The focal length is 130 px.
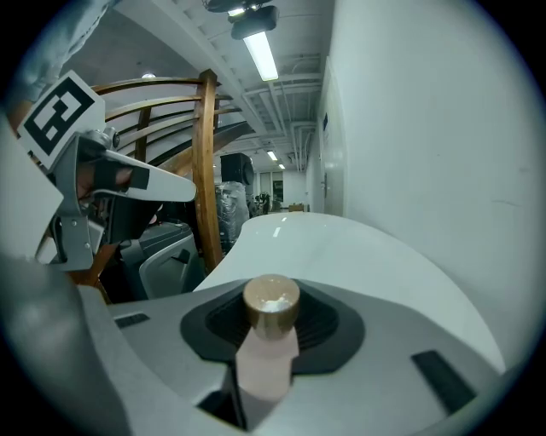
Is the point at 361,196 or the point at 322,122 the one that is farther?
the point at 322,122

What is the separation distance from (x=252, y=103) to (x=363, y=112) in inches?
59.87

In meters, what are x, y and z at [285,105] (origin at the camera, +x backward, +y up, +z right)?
(-1.346, 1.447, 0.147)

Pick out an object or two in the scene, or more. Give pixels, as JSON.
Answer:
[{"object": "ceiling lamp", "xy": [259, 52]}, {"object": "white wall", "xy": [426, 128]}]

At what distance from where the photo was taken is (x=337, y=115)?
739mm

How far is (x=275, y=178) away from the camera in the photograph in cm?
255.2

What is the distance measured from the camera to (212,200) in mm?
1089

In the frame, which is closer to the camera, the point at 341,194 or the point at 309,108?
the point at 341,194

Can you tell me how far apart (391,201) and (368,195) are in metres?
0.165

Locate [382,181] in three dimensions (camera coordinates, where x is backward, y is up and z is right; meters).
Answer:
(-0.402, 0.138, 0.420)

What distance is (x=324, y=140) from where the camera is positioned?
4.115ft

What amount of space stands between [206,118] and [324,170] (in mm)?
1359

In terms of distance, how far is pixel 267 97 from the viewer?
1.237m

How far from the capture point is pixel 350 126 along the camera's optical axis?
1.954 feet

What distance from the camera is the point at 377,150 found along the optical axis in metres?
0.400

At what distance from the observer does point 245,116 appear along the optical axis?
1.541 m

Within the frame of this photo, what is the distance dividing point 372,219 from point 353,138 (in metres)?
0.461

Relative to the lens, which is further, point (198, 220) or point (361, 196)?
point (198, 220)
